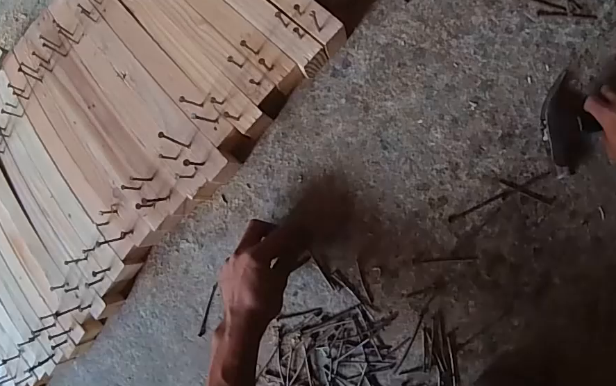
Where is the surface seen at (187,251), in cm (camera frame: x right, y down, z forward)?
(-16.6, 8.3, 56.5)

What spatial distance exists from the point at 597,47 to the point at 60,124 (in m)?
0.781

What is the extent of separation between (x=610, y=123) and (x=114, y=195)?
614 millimetres

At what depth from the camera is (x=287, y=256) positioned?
0.511 m

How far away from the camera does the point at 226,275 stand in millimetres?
478

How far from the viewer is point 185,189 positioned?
50.8cm

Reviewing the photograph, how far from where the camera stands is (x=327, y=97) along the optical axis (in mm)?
531

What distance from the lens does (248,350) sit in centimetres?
43.7

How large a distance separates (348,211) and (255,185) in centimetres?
12.4

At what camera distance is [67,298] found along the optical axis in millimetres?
550

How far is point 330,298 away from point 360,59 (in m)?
0.303

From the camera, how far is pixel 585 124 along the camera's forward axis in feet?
1.465

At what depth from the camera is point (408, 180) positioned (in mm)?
505

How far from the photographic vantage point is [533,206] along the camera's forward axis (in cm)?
46.9

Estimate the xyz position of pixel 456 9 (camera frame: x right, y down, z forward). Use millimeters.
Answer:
(191, -237, 496)

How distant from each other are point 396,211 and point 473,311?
159 mm

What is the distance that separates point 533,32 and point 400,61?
18.7 centimetres

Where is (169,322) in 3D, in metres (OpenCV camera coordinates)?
(-0.202, 0.188, 0.573)
